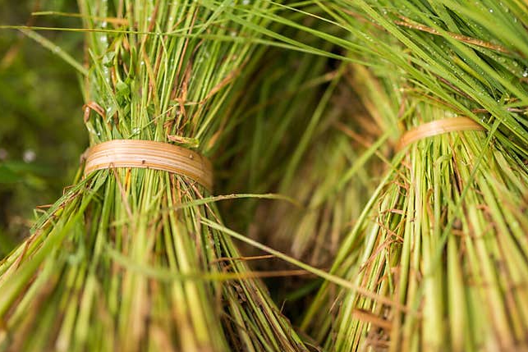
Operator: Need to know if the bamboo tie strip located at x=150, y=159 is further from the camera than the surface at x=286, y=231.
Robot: no
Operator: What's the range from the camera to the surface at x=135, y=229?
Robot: Close to 32.6 centimeters.
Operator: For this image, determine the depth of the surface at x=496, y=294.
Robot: It's 30.5 centimeters away.
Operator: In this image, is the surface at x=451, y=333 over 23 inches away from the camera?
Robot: no
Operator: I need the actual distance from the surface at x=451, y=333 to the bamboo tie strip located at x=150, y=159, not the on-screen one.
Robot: About 16.1 centimeters, straight-line.
